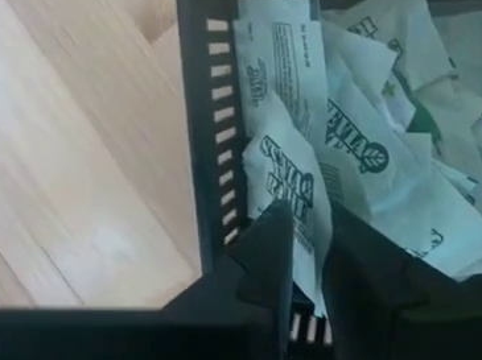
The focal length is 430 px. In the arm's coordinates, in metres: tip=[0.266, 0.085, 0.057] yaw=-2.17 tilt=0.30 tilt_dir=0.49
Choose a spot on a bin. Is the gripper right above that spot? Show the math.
Bin: at (205, 107)
Where the gripper would land: (331, 155)
Gap right in the picture ≈ -0.033 m
Gap up in the picture ≈ 0.025 m
Picture right, in the arm's axes = (cos(yaw), sin(yaw)) = (cos(-2.17), sin(-2.17)) = (-0.564, -0.826)
Picture up, in the arm's axes = (-sin(yaw), cos(yaw)) = (0.826, -0.564)
Move = gap right × picture right + gap up × picture up = -0.033 × (-0.564, -0.826) + 0.025 × (0.826, -0.564) = (0.039, 0.013) m
New position = tip + move = (0.266, 0.085) + (0.039, 0.013) = (0.305, 0.098) m
Length of the move = √(0.039² + 0.013²) = 0.041 m
Lined up (within 0.02 m)? 0.041 ≥ 0.02, so no
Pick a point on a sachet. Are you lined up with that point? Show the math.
Sachet: at (285, 178)
Where the gripper would land: (331, 155)
Gap right in the picture ≈ -0.009 m
Gap up in the picture ≈ 0.004 m
Picture right, in the arm's axes = (cos(yaw), sin(yaw)) = (cos(-2.17), sin(-2.17)) = (-0.564, -0.826)
Picture up, in the arm's axes = (-sin(yaw), cos(yaw)) = (0.826, -0.564)
Move = gap right × picture right + gap up × picture up = -0.009 × (-0.564, -0.826) + 0.004 × (0.826, -0.564) = (0.008, 0.005) m
New position = tip + move = (0.266, 0.085) + (0.008, 0.005) = (0.274, 0.090) m
Length of the move = √(0.008² + 0.005²) = 0.009 m
Lined up (within 0.02 m)? 0.009 < 0.02, so yes
